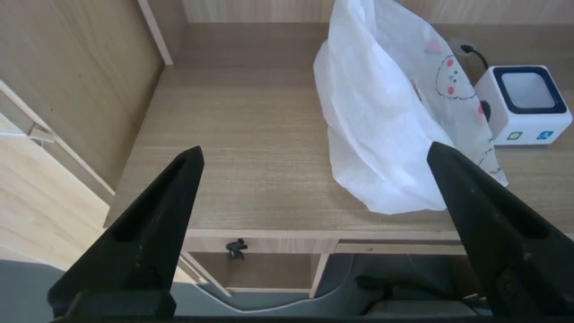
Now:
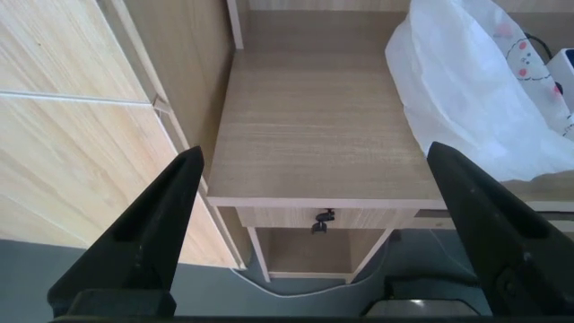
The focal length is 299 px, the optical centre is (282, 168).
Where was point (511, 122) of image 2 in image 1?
[416, 149]
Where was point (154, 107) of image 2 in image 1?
[31, 136]
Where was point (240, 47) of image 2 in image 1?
[169, 62]
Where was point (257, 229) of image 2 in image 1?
[190, 253]
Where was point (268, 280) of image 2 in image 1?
[229, 295]
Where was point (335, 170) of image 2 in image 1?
[243, 197]
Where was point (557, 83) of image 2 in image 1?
[484, 103]
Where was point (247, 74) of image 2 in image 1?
[171, 93]
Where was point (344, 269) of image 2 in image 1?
[304, 285]
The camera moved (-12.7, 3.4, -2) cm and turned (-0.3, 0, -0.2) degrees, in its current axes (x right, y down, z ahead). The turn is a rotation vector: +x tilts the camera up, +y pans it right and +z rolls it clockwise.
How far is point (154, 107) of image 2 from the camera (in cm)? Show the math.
Match in image 1: (31, 136)
Lens distortion: small
With the camera's turn undone = (31, 136) rotated by (0.3, 0, 0.2) degrees = (31, 134)
Shift in x = 31 - 154 = -123 px
Pixels from centre = 31 - 282 = -251 px
Depth = (focal length · move right - pixels from centre · move ahead) / shift = (299 · (-12.7) - (-251) · (-2)) / (-123) = (-3797.3 - 502) / (-123) = -4299.3 / (-123) = 35.0 cm
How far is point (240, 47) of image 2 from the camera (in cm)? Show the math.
Match in image 1: (169, 62)
Lens distortion: small
With the camera's turn undone = (169, 62) rotated by (0.3, 0, 0.2) degrees = (169, 60)
Shift in x = 169 - 240 = -71 px
Pixels from centre = 169 - 282 = -113 px
Depth = (focal length · move right - pixels from centre · move ahead) / shift = (299 · (-12.7) - (-113) · (-2)) / (-71) = (-3797.3 - 226) / (-71) = -4023.3 / (-71) = 56.7 cm
